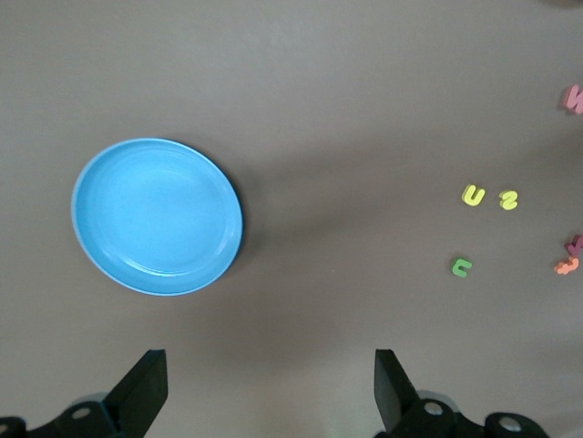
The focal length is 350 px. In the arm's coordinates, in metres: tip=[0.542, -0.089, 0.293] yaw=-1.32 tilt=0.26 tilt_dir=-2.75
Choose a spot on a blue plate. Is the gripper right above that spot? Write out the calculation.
Blue plate: pixel (157, 214)
Going straight down, the gripper lands at: (276, 193)
Gap right in the image: about -0.149 m
Gap up in the image: about -0.022 m
Image right, in the arm's axes = (cos(yaw), sin(yaw)) = (cos(-1.32), sin(-1.32)) = (0.248, -0.969)
Image up, in the arm's axes = (-sin(yaw), cos(yaw)) = (0.969, 0.248)
Move = gap right * image right + gap up * image up = -0.149 * (0.248, -0.969) + (-0.022) * (0.969, 0.248) = (-0.058, 0.139) m
New position = tip + move = (0.542, -0.089) + (-0.058, 0.139) = (0.484, 0.050) m
Distance to move = sqrt((-0.058)^2 + 0.139^2) = 0.151 m
Lined up (within 0.02 m)? 0.151 >= 0.02, so no
